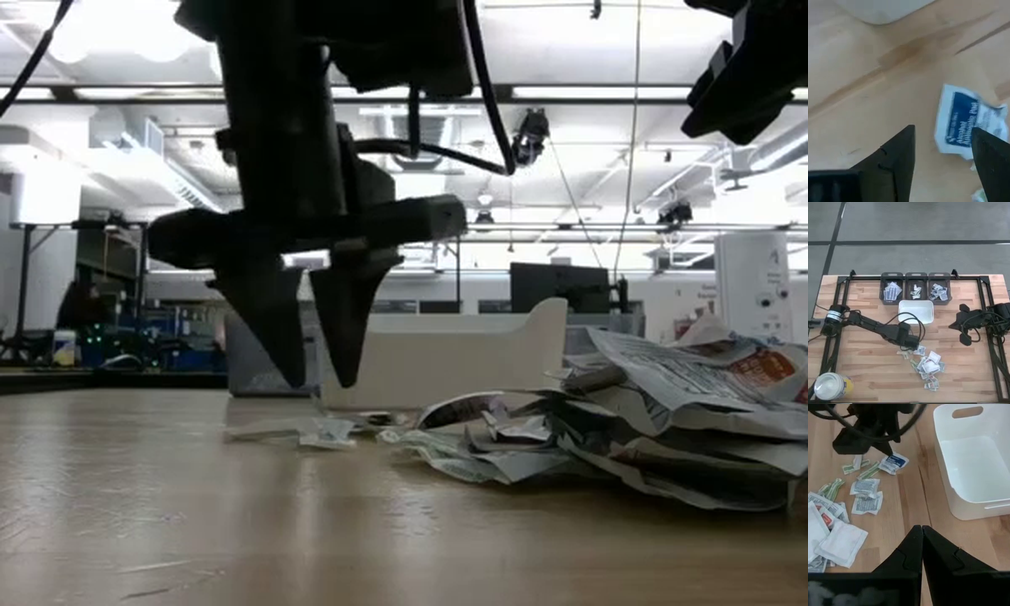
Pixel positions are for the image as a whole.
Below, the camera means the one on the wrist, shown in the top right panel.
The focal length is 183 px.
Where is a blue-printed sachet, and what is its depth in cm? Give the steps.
Pixel: (965, 121)
Edges: (936, 117), (1008, 132)
Apparent span = √((1008 - 936)² + (132 - 117)²) = 74 px
True span ≈ 5.2 cm
Depth = focal length · true span / apparent span = 183 · 5.2 / 74 = 12.9 cm
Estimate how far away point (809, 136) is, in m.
0.13
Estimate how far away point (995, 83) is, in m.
0.13
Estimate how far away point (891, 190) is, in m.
0.06
